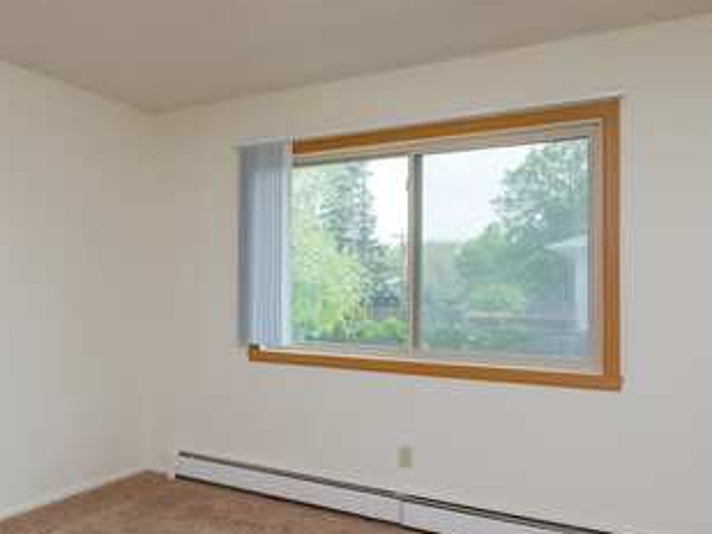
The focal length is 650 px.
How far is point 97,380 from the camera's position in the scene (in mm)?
3661

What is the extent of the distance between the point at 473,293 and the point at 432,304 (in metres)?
0.22

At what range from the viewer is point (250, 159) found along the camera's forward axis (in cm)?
381

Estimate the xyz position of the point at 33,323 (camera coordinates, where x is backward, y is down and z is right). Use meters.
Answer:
(-3.24, 0.31, -1.76)

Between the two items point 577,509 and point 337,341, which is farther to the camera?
point 337,341

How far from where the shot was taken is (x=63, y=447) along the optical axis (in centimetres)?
339

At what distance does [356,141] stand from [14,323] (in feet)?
6.88

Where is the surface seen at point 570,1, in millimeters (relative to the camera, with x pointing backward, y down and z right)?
(-2804, -1046, 802)

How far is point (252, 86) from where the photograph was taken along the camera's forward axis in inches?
145

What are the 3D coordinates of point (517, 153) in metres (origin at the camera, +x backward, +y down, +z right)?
(-3.44, -0.56, 0.75)

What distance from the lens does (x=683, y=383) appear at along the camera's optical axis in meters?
3.00

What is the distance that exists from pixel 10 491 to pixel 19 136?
187 centimetres

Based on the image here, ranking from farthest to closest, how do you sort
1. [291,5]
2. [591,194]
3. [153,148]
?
[153,148] → [591,194] → [291,5]

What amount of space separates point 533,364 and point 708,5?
5.40ft

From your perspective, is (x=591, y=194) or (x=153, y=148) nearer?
(x=591, y=194)

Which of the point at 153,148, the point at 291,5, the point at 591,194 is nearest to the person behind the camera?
the point at 291,5

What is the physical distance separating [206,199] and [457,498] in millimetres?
2224

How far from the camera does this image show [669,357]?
3026mm

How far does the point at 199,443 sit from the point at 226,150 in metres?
1.83

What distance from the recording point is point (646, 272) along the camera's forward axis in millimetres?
3071

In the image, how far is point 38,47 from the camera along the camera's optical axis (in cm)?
290

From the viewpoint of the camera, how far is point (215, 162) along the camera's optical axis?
3964mm

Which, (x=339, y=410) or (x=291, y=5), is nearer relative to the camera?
(x=291, y=5)
